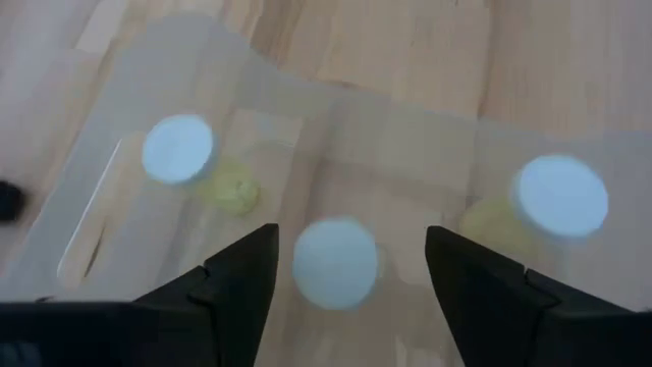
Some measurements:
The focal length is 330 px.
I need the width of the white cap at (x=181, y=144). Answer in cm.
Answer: Around 2.5 cm, I'd say.
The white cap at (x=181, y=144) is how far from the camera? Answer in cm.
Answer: I'd estimate 11.0 cm.
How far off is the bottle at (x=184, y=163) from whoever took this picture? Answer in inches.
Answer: Somewhere near 4.3 in.
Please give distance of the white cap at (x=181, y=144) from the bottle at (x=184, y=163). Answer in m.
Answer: roughly 0.007 m
